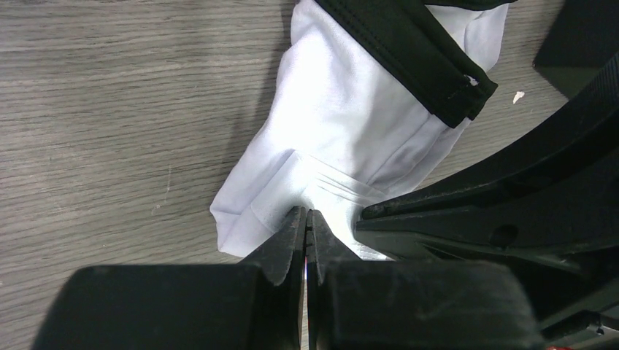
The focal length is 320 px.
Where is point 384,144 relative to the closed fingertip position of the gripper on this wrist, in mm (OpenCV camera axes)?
(38, -34, 1)

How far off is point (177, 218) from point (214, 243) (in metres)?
0.02

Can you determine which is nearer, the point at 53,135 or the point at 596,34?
the point at 53,135

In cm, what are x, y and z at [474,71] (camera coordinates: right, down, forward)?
(7.0, -4.5, 13.3)

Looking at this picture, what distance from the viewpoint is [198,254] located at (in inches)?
5.99

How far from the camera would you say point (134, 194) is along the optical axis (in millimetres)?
132

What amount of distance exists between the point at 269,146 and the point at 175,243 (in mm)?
64

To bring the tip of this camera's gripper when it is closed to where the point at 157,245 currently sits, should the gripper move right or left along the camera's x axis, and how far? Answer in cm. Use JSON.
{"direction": "left", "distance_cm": 6.7}

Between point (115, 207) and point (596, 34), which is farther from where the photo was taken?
point (596, 34)

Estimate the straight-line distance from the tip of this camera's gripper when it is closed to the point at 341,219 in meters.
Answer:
0.02

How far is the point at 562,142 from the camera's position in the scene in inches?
3.60

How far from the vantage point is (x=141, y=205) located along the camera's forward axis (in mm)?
135

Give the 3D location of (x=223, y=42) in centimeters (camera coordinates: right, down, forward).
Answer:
(-3.5, -5.4, 12.7)

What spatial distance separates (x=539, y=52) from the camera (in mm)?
199

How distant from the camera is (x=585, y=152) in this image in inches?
3.46

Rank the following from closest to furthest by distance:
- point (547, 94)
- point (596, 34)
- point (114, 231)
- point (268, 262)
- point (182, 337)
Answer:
point (182, 337)
point (268, 262)
point (114, 231)
point (596, 34)
point (547, 94)

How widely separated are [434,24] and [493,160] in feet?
0.19

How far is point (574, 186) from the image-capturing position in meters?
0.08

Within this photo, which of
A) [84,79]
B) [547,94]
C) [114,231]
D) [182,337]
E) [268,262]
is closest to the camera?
[182,337]

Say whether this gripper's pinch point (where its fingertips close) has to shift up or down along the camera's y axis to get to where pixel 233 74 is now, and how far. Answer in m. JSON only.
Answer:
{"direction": "up", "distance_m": 0.061}

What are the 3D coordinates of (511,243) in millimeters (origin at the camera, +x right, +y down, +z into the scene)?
(59, 19, 91)

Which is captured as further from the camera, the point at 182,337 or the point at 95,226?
the point at 95,226

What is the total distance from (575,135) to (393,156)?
0.07 meters

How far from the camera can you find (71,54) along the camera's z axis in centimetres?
10.9

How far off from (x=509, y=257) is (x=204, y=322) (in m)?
0.10

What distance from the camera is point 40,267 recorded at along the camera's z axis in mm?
127

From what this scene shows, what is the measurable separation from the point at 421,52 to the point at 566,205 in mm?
74
